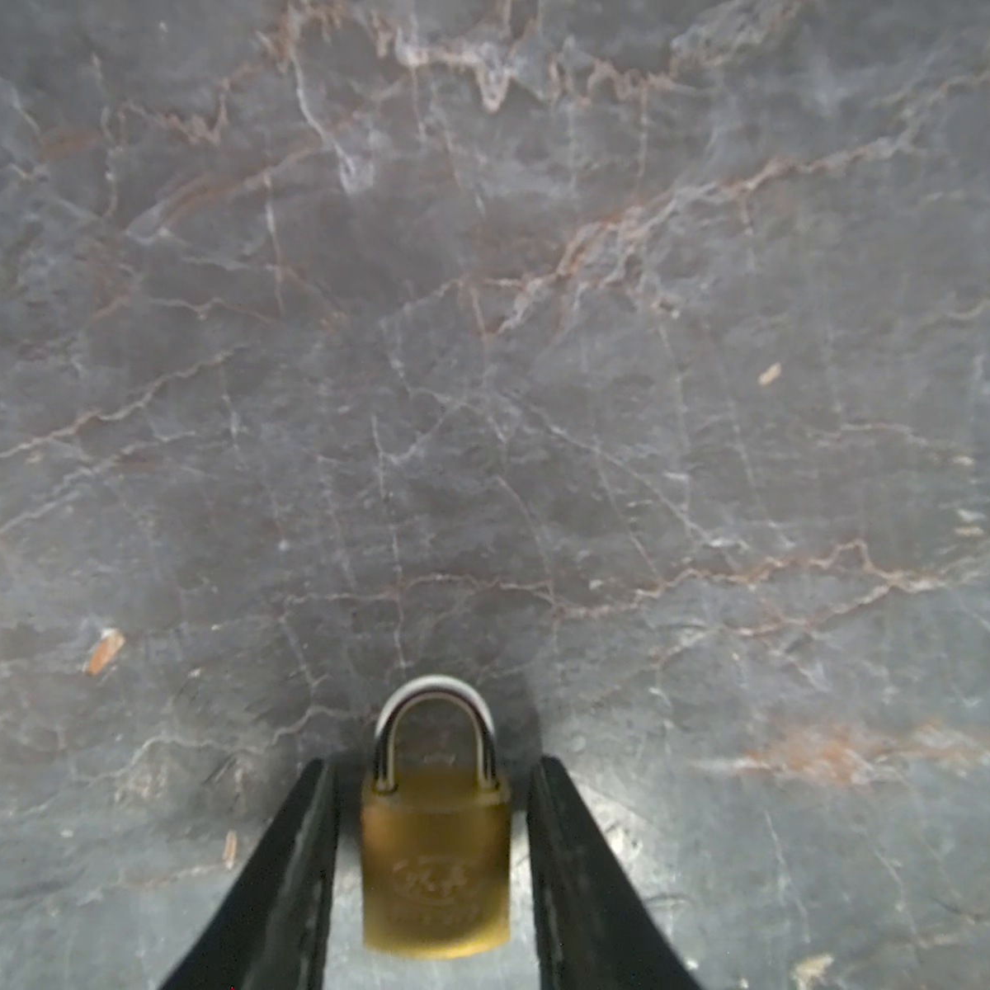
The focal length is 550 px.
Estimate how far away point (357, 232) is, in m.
0.089
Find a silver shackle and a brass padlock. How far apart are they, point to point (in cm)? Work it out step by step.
Silver shackle: pixel (427, 689), depth ≈ 9.6 cm
Brass padlock: pixel (438, 816), depth ≈ 8.7 cm
Difference across the image ≈ 1.6 cm
Depth difference = 9.6 - 8.7 = 0.9 cm
Distance = sqrt(difference across the image^2 + depth difference^2) = sqrt(1.6^2 + 0.9^2) = 1.8 cm
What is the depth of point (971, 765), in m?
0.102
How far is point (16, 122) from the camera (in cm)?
8.5
